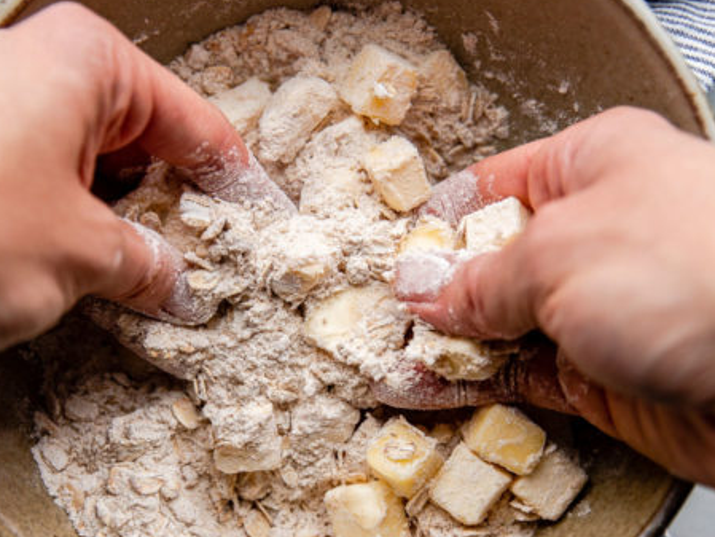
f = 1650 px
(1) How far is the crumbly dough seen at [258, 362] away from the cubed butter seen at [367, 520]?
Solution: 6.2 cm
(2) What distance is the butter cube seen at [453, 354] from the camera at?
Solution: 52.1 cm
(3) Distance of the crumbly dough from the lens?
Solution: 53.9 cm
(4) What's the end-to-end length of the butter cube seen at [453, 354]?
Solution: 2.9 cm
